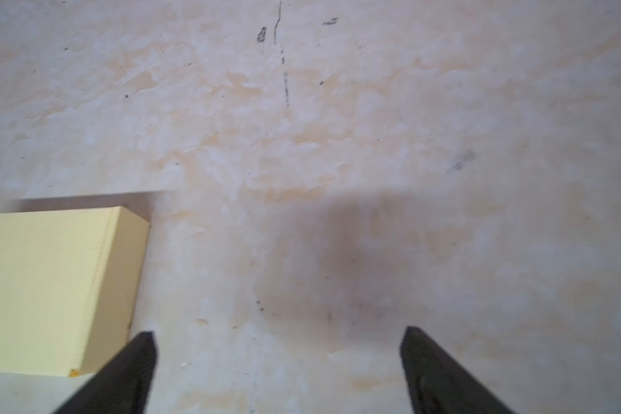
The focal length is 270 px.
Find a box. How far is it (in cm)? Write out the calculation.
Location: (24, 303)
Edges: (15, 372), (21, 212)
Size in pixels = √((21 − 15)² + (372 − 212)²) = 160 px
Real size ≈ 10.7 cm
Distance = focal length × real size ÷ size in pixels = 270 × 10.7 ÷ 160 = 18.1 cm
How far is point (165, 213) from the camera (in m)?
0.24
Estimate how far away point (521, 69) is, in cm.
24.0
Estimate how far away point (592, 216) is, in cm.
18.8
